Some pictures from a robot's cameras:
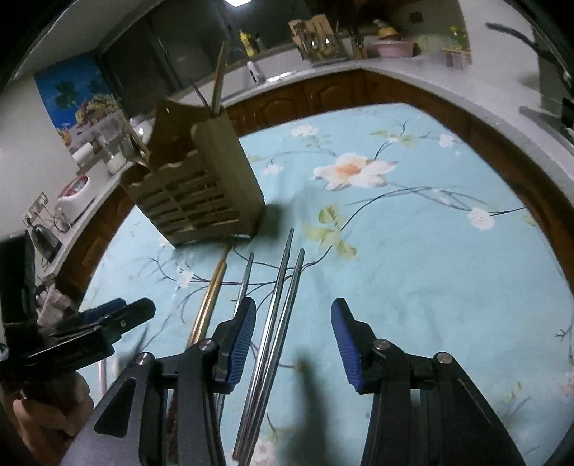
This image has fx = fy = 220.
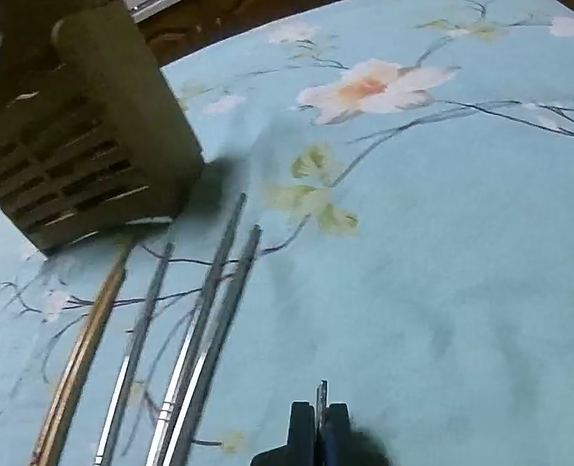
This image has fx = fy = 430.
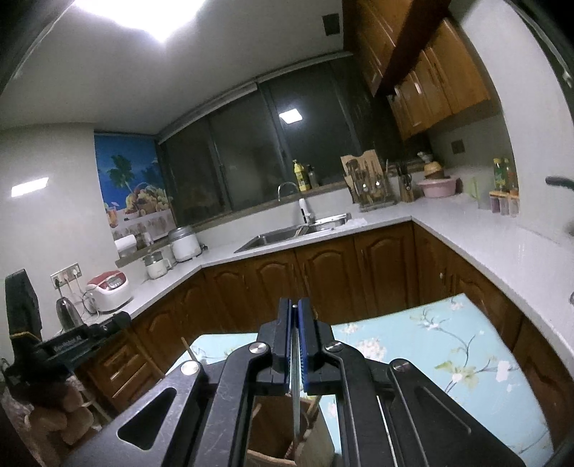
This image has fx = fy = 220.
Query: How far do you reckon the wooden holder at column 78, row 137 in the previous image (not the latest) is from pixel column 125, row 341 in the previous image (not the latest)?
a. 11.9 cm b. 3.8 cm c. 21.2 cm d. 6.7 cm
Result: a
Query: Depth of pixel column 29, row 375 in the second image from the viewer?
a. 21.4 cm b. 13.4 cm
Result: a
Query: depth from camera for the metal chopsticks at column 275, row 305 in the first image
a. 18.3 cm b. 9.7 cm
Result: a
